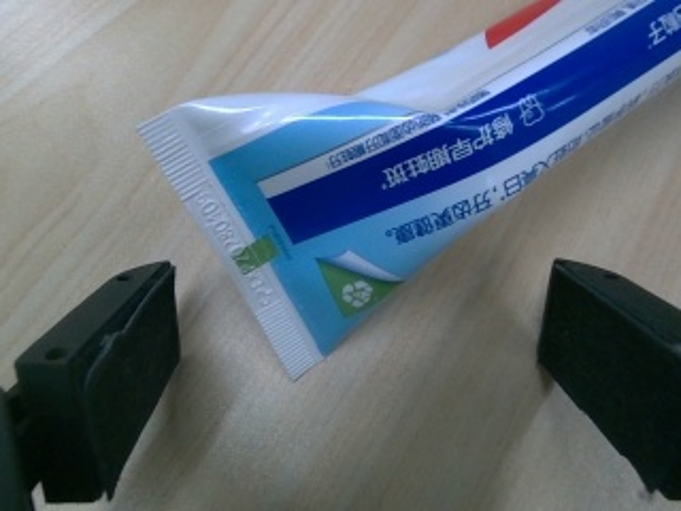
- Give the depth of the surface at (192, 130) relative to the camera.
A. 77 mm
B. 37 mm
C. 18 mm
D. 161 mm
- A
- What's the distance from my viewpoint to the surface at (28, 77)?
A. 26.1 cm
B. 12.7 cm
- B
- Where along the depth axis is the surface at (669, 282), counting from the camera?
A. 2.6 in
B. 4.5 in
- B
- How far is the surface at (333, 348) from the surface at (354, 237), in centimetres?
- 2.7 cm
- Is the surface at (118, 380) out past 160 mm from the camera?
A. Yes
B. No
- B
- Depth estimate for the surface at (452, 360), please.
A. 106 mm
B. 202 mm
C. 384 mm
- A
